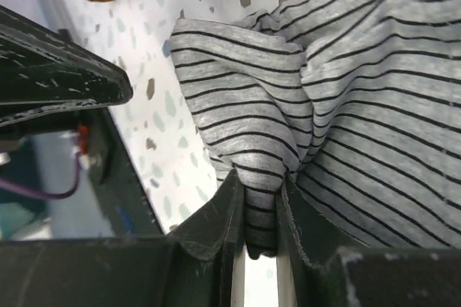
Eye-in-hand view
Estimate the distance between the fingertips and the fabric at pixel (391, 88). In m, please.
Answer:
0.062m.
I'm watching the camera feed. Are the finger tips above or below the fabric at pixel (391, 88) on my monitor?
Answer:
Below.
